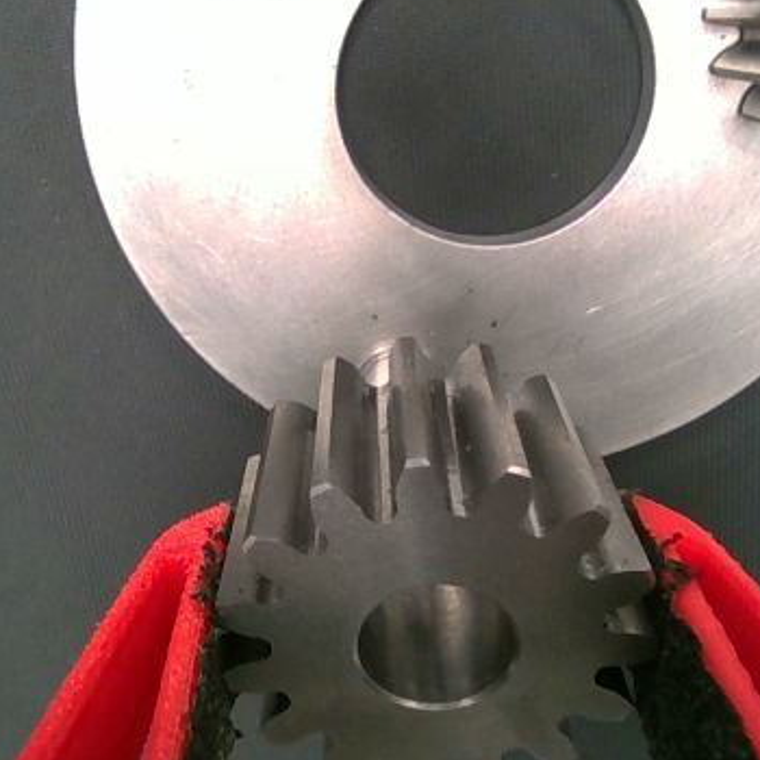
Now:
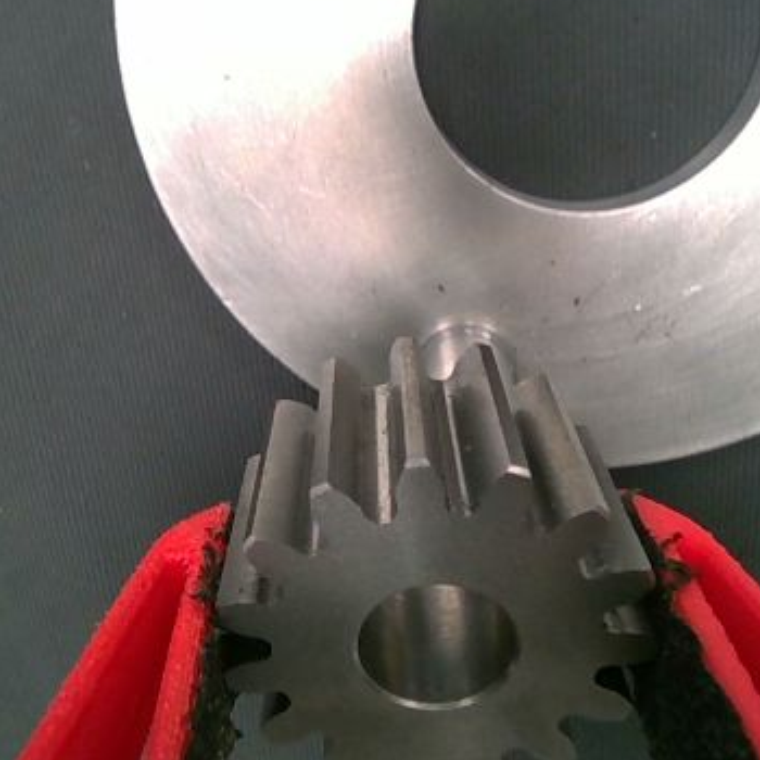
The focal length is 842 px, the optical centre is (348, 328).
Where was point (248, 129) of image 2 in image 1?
[197, 185]
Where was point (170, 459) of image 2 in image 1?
[143, 479]
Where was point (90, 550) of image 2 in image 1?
[74, 565]
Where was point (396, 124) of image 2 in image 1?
[326, 176]
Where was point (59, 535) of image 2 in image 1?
[46, 553]
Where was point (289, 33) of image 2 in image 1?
[229, 101]
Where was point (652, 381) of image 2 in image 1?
[566, 391]
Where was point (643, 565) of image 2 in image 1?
on the gripper
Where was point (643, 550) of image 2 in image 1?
on the gripper
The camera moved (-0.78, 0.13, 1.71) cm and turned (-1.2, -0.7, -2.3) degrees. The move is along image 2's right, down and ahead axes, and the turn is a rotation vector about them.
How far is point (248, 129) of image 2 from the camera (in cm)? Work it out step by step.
Match in image 1: (197, 185)
Lens distortion: small
Corrected for the turn = (197, 185) rotated by (1.2, 0.7, 2.3) degrees = (213, 161)
Parallax in x = 213 - 248 = -35 px
Pixels from centre = 213 - 348 = -135 px
Depth = (focal length × move right - pixels from centre × move ahead) / parallax = (842 × (-0.78) - (-135) × 1.71) / (-35) = (-656.76 - (-230.85)) / (-35) = -425.91 / (-35) = 12.2 cm
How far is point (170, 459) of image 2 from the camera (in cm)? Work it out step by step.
Match in image 1: (143, 479)
Lens distortion: small
Corrected for the turn = (143, 479) rotated by (1.2, 0.7, 2.3) degrees = (149, 452)
Parallax in x = 149 - 170 = -21 px
Pixels from centre = 149 - 348 = -199 px
Depth = (focal length × move right - pixels from centre × move ahead) / parallax = (842 × (-0.78) - (-199) × 1.71) / (-21) = (-656.76 - (-340.29)) / (-21) = -316.47 / (-21) = 15.1 cm
